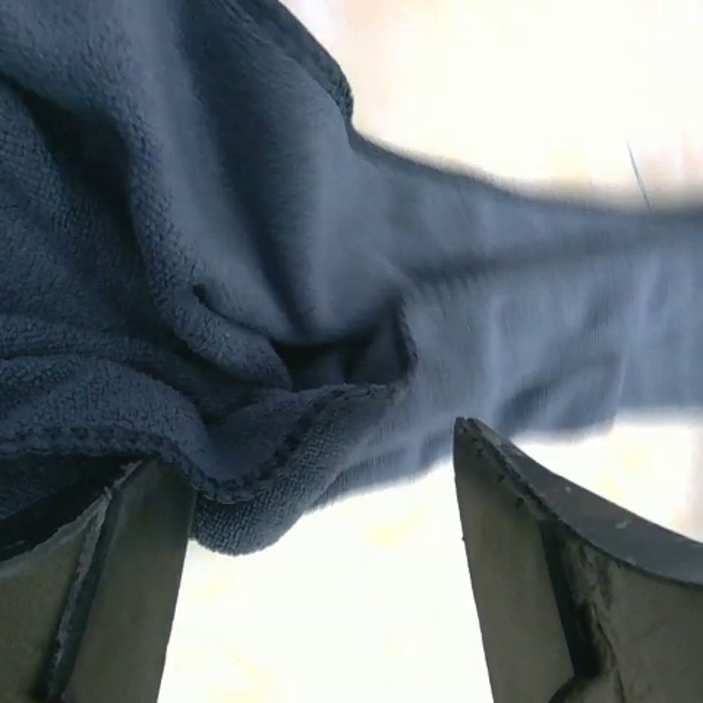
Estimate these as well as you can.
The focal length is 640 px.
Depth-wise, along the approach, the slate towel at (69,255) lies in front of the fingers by 1.4 centimeters.
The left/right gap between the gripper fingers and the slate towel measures 5.1 centimeters to the left.
